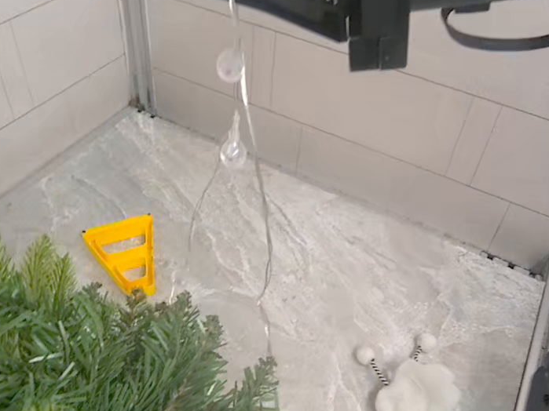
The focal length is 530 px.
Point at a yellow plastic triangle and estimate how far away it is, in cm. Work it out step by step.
Location: (104, 237)
Endpoints: (95, 257), (153, 255)
Span in the image = √((153 - 95)² + (257 - 255)²) = 58 px
Physical span ≈ 7.2 cm
Distance = focal length · physical span / span in the image = 530 · 7.2 / 58 = 65.8 cm
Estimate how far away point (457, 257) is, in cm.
72.9
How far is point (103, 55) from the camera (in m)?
0.852
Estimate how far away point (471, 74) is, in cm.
66.5
